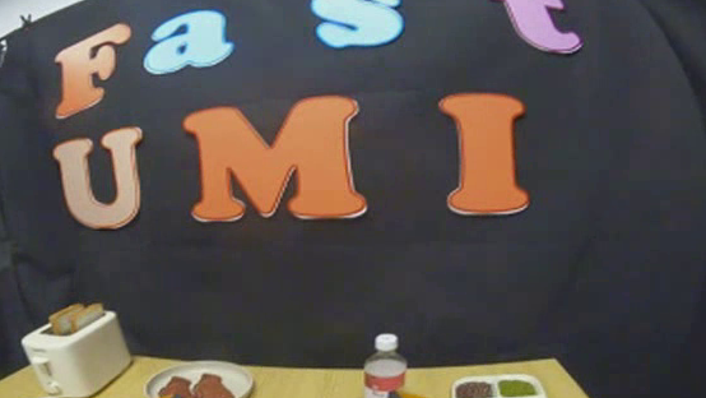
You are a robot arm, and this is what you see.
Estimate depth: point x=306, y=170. The camera is separated from point x=306, y=170 by 80.9 cm.
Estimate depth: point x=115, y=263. The camera is separated from point x=115, y=263 by 87.4 cm.
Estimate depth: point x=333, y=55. The camera is separated from point x=333, y=55 by 78.4 cm.
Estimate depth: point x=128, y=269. The camera is separated from point x=128, y=269 by 87.1 cm.
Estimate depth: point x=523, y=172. The camera is separated from point x=523, y=172 by 78.2 cm.
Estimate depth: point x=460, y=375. The camera is separated from point x=460, y=375 by 74.5 cm.
